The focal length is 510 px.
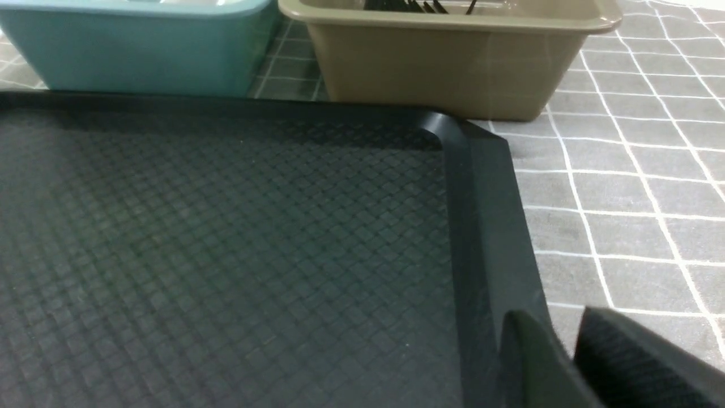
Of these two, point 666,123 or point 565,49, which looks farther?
point 666,123

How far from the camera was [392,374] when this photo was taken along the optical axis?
24.0cm

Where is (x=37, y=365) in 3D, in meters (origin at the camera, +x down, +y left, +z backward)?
(0.072, 0.159, -0.244)

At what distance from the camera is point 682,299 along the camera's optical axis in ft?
0.902

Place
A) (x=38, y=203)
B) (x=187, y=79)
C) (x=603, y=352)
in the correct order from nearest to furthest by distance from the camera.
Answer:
1. (x=603, y=352)
2. (x=38, y=203)
3. (x=187, y=79)

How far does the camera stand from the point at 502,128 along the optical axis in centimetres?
39.5

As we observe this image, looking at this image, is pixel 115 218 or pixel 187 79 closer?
pixel 115 218

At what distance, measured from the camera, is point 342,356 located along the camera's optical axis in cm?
24.7

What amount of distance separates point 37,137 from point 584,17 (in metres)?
0.402

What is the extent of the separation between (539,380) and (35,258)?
302 millimetres

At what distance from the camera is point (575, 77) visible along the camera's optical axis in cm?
45.0

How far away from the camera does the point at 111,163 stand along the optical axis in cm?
35.7

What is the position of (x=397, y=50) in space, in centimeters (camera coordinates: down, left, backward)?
(-11.1, -1.7, -34.9)

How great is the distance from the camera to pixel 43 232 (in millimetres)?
309

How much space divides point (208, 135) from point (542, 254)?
249mm

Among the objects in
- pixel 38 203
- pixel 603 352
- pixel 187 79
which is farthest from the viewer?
pixel 187 79

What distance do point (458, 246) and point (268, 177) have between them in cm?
13.7

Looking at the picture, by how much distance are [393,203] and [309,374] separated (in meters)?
0.127

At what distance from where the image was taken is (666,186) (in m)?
0.344

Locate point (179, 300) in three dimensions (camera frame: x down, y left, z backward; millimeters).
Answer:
(46, 102, -273)

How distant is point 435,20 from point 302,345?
0.706 feet

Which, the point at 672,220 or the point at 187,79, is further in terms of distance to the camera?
the point at 187,79

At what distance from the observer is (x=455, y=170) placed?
0.340 metres
